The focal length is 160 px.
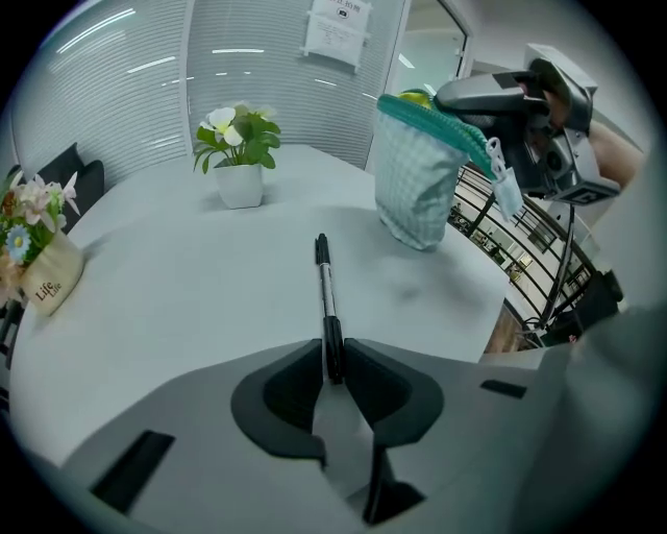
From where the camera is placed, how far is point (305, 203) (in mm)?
251

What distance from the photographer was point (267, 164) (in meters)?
0.18

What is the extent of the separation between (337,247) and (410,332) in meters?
0.12

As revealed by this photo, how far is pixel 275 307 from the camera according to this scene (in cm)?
12.5

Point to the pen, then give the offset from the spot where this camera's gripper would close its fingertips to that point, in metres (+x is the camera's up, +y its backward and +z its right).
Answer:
(328,297), offset (0.025, -0.018, -0.011)

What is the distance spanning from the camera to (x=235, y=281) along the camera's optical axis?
13.4 centimetres

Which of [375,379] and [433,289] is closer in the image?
[375,379]

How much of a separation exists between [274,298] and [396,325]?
0.11 metres

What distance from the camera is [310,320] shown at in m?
0.12

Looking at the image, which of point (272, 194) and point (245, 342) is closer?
point (245, 342)

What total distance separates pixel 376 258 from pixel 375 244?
0.03 m

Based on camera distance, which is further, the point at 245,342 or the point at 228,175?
the point at 228,175

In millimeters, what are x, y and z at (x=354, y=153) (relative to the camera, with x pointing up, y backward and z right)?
(769, -967, 159)

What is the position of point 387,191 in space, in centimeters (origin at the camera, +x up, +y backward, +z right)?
(8.8, -17.6, 6.7)

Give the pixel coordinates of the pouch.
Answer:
[417, 189]

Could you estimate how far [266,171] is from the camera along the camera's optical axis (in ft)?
1.14

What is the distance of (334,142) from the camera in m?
0.84

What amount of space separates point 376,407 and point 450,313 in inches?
5.16

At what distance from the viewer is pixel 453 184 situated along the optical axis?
115 millimetres
